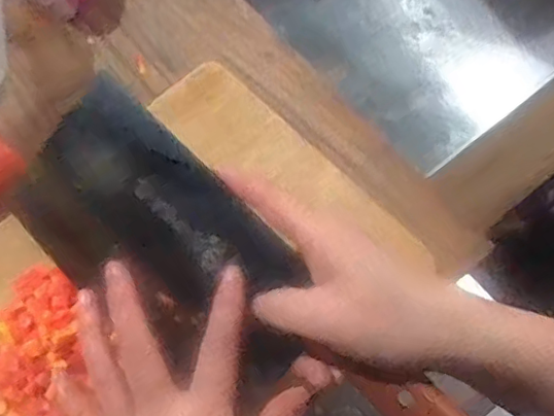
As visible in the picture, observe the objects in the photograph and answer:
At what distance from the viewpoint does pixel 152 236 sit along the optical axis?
32.0 centimetres

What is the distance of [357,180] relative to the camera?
414 mm

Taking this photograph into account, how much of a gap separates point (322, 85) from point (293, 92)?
2.0cm

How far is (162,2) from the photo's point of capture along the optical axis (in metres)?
0.482

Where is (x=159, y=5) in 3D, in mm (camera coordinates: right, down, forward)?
(-89, -145, 481)

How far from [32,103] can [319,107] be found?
0.203m

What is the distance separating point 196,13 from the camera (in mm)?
476

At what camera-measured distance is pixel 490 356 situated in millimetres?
258

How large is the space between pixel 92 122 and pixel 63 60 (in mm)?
155

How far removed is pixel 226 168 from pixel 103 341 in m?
0.150

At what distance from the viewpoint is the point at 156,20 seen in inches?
18.69

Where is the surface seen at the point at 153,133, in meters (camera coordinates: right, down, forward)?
(-0.064, -0.036, 0.323)

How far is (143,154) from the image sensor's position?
12.74 inches

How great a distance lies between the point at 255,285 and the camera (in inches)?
11.87

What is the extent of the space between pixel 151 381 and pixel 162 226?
82mm

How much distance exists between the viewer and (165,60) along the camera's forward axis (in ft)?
1.511

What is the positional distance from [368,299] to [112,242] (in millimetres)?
145

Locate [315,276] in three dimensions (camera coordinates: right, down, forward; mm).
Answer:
(17, 32, 272)
